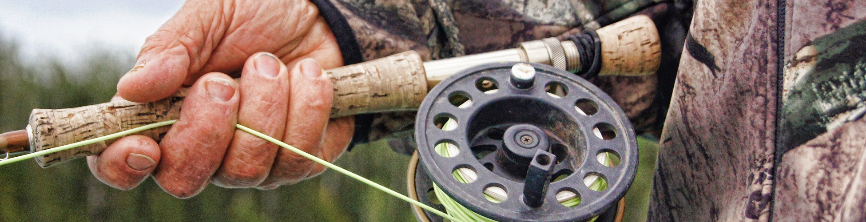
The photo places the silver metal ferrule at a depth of 51 centimeters.
